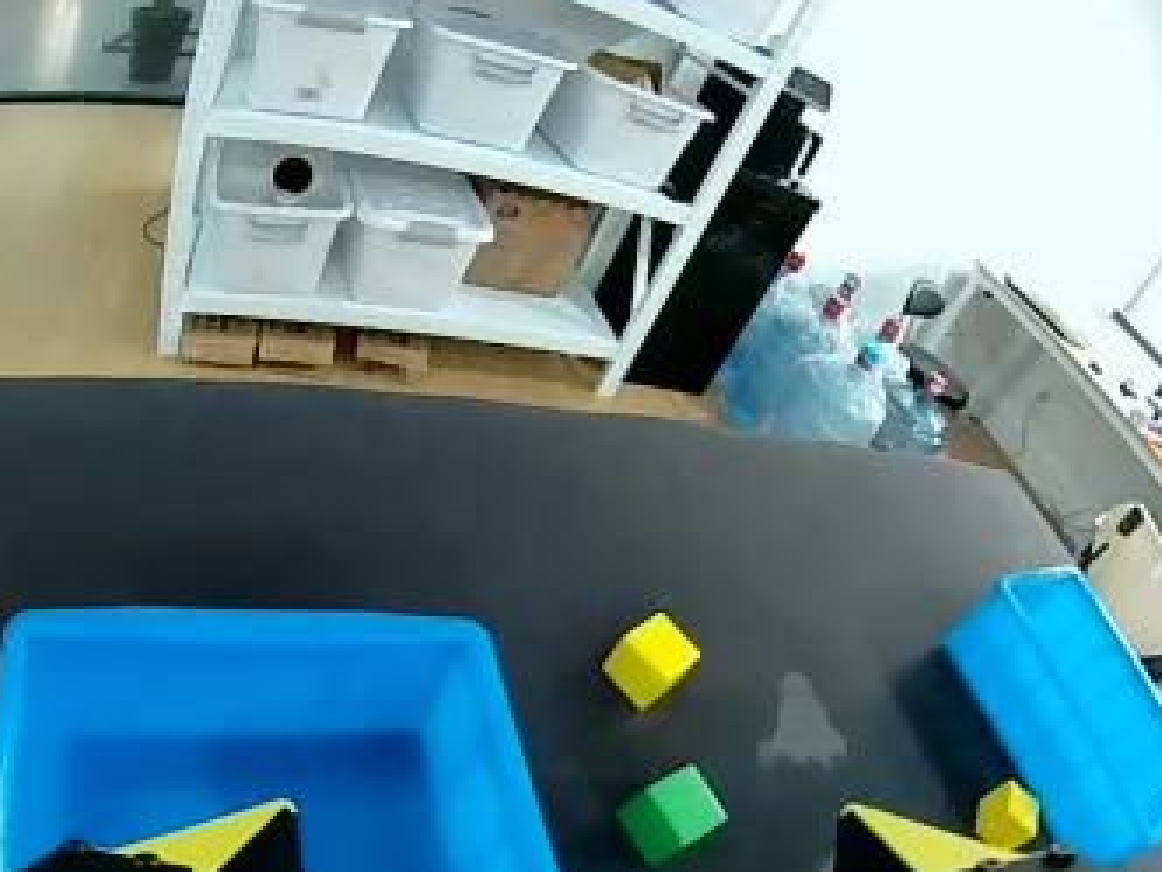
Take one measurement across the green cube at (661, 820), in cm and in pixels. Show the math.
True size ~ 3.9 cm
Edges: (631, 840), (708, 791)
Apparent size = sqrt((708 - 631)**2 + (840 - 791)**2) = 91 px
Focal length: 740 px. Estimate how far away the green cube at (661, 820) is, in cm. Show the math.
Depth = focal length * true size / apparent size = 740 * 3.9 / 91 = 31.7 cm
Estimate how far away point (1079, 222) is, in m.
2.53
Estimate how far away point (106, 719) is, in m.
0.23
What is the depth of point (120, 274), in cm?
149.5
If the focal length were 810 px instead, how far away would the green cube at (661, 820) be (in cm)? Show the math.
Depth = focal length * true size / apparent size = 810 * 3.9 / 91 = 34.7 cm
